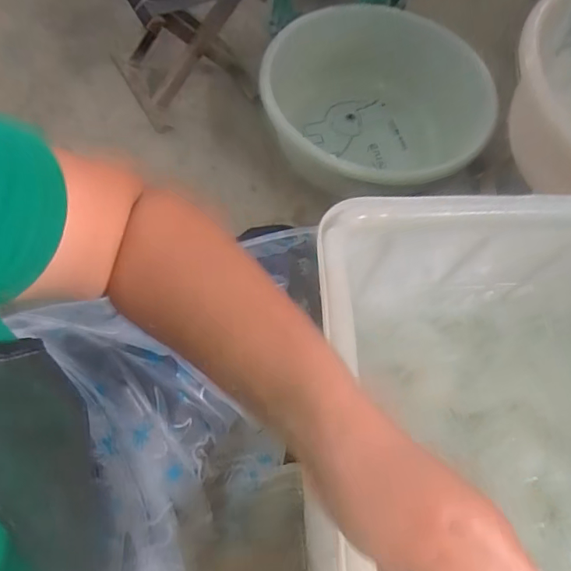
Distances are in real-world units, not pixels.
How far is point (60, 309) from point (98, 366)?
88mm

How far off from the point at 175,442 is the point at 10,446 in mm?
278

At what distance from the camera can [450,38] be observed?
45.71 inches

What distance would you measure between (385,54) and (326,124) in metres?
0.204

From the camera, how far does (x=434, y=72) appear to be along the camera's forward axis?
45.83 inches

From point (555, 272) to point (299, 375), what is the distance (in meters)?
0.571

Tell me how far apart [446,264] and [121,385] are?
0.410 meters

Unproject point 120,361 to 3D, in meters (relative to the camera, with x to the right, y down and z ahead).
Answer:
(-0.161, 0.074, 0.476)

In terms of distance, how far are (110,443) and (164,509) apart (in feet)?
0.338

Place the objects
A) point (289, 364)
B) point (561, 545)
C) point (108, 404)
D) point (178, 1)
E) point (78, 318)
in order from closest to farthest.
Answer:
point (289, 364) → point (108, 404) → point (78, 318) → point (561, 545) → point (178, 1)

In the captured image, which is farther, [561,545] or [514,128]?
[514,128]

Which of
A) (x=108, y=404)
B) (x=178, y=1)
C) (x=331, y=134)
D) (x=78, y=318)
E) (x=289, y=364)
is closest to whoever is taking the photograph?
(x=289, y=364)

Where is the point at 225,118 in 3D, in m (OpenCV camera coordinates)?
(-0.138, -0.382, 1.113)

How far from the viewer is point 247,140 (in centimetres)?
109.9

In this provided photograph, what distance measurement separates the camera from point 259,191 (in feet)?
3.583

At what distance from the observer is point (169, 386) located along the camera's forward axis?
479 millimetres

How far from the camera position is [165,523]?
0.488 metres

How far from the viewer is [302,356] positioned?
0.812 ft

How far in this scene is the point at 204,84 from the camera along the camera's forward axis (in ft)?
4.129

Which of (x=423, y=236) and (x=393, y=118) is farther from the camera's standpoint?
(x=393, y=118)

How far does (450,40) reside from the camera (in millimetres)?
1158

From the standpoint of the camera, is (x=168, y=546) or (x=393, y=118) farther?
(x=393, y=118)

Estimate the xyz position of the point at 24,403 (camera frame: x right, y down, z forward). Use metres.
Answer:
(-0.126, 0.057, 0.232)
